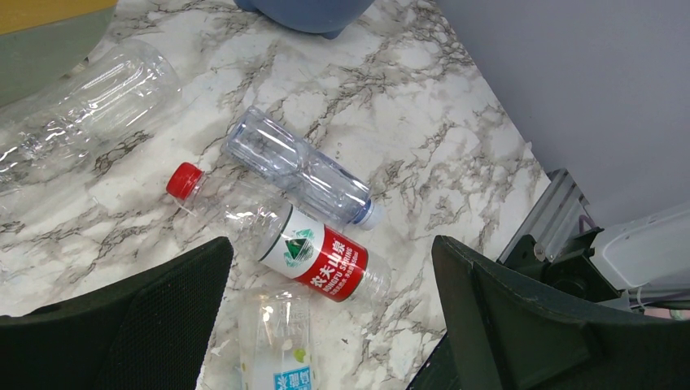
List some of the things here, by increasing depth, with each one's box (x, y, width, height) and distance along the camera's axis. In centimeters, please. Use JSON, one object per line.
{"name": "clear plastic bottle", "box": [238, 283, 80, 107], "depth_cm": 28.2}
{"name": "clear plastic bottle", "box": [0, 40, 180, 153], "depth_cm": 31.6}
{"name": "clear plastic bottle", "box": [167, 162, 224, 148], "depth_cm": 36.7}
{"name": "clear plastic bottle", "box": [222, 106, 162, 124], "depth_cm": 39.1}

